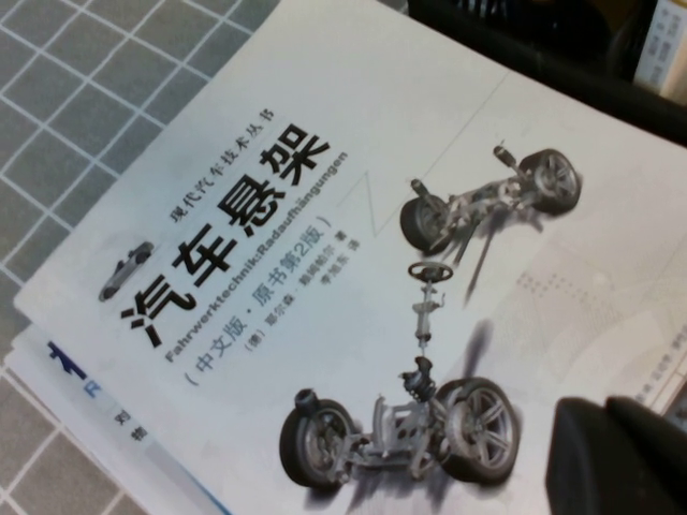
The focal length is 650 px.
Find the depth of the surface at (350,178). (Unit: centimeters) Answer in JSON.
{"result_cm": 24.8}
does the surface at (201,482) sit further than 10 cm away from the lens
Answer in JSON.
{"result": true}
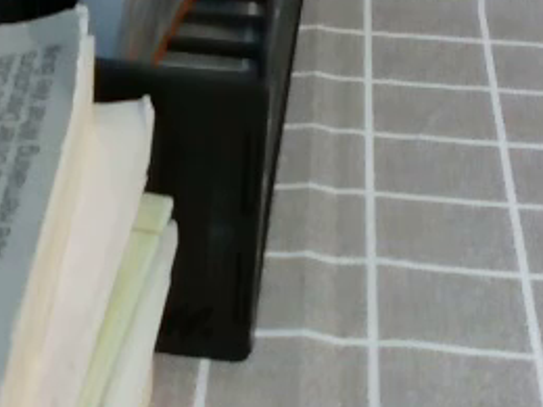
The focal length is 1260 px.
Find the depth of the surface at (285,201). (Unit: centimeters) Answer in JSON.
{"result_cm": 42.2}
does the surface at (101,255) sit further than 40 cm away from the lens
Answer in JSON.
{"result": false}
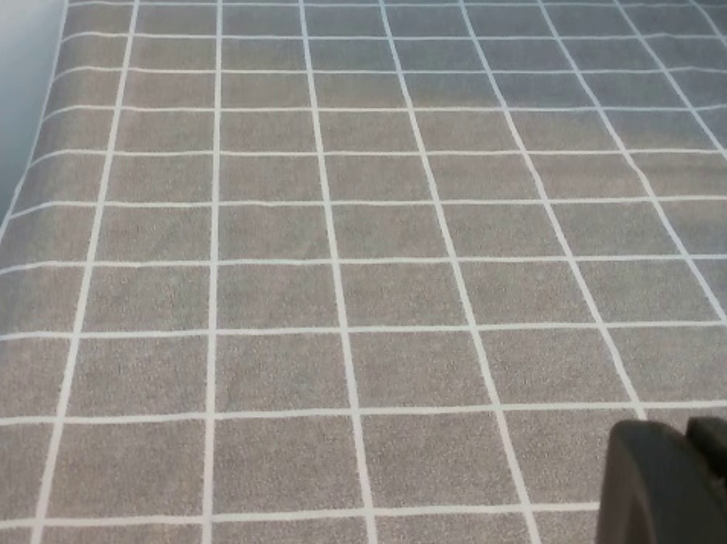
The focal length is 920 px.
Find the depth of the surface at (474,87). (Unit: centimeters) Answer in JSON.
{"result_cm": 49.5}
does the surface at (692,166) sit further than 100 cm away from the lens
Answer in JSON.
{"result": false}
